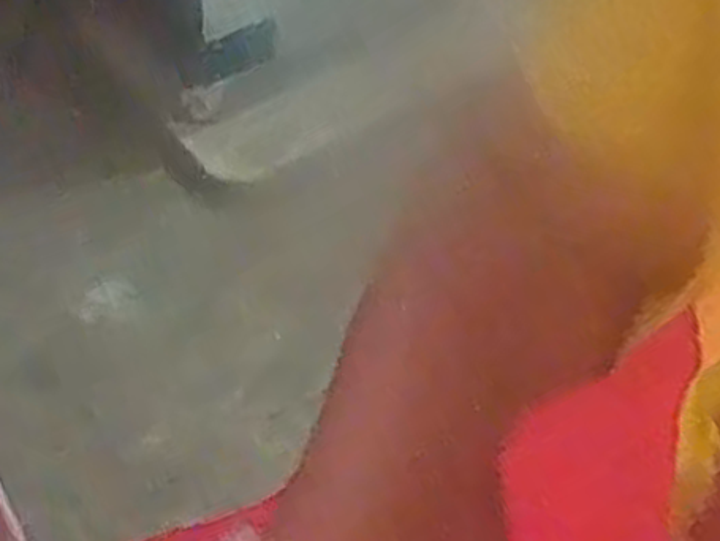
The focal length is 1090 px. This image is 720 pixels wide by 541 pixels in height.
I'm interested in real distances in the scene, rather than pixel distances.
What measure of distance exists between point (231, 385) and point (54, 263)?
28.7cm

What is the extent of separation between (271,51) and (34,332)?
0.515m

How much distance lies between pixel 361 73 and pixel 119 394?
1.971 feet

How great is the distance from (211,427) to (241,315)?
205mm

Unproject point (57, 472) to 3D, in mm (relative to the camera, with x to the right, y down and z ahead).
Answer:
(-338, 226, 1219)

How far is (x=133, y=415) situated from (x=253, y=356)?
0.197 meters

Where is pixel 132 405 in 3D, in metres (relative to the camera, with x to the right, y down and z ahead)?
(-0.282, 0.168, 1.352)

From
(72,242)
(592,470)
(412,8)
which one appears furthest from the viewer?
(412,8)

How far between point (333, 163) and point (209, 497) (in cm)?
56.0

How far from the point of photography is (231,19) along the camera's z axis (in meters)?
1.457

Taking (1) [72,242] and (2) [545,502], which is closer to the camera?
(2) [545,502]

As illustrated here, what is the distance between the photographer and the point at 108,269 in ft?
4.796

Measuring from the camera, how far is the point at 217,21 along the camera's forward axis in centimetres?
144.1

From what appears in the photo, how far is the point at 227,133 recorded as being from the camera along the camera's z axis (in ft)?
5.070

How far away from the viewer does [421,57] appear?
1641 millimetres

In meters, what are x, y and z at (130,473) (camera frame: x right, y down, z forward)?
(-0.263, 0.232, 1.259)

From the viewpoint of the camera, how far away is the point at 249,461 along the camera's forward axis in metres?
1.312

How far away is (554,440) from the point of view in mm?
340

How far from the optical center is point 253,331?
4.900 ft

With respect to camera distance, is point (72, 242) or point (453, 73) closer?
point (72, 242)

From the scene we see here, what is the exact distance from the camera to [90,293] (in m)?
1.441

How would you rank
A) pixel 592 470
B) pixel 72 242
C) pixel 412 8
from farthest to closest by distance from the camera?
1. pixel 412 8
2. pixel 72 242
3. pixel 592 470
